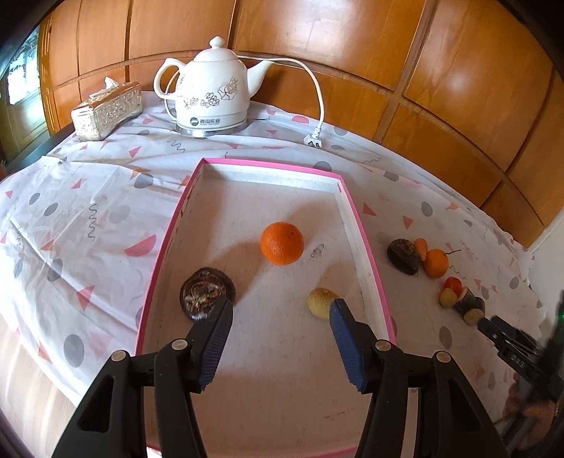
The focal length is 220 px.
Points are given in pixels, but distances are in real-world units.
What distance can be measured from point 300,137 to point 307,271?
1.002 feet

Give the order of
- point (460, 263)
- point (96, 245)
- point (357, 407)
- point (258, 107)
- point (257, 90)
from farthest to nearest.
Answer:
point (258, 107)
point (257, 90)
point (460, 263)
point (96, 245)
point (357, 407)

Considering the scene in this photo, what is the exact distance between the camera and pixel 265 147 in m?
0.306

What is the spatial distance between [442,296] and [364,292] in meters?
0.132

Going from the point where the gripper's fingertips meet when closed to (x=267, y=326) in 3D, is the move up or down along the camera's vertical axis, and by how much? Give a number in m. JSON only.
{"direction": "down", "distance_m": 0.030}

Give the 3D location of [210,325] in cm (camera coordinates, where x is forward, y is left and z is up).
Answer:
(8.3, 2.9, -3.3)

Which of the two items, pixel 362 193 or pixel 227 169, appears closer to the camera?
pixel 227 169

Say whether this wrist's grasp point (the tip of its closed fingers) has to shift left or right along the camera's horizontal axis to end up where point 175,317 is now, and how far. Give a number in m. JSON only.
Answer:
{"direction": "left", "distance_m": 0.085}

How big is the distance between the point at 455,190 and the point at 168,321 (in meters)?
0.653

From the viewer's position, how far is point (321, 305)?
0.542ft

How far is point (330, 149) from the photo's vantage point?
393 mm

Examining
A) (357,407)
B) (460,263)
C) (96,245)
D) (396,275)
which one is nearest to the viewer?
(357,407)

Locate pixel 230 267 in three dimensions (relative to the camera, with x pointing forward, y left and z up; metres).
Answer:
(0.193, 0.045, -0.020)

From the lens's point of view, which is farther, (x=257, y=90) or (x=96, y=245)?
(x=257, y=90)

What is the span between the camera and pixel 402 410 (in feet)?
0.134

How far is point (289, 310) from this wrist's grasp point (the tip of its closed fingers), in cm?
5.2

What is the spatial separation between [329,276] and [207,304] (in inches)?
4.64

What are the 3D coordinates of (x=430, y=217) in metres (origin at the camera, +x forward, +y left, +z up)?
(0.337, -0.285, 0.054)

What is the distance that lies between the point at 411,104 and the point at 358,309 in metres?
0.443

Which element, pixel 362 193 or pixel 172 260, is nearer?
pixel 172 260

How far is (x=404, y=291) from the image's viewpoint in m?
0.221

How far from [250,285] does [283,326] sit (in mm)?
45

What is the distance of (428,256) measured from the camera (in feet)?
0.802

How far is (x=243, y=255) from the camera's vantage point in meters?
0.203

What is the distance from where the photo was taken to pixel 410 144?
39.5 centimetres

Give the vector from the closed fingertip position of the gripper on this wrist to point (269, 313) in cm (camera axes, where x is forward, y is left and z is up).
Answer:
(4.2, 0.9, -2.1)

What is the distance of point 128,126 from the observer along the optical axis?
0.353 m
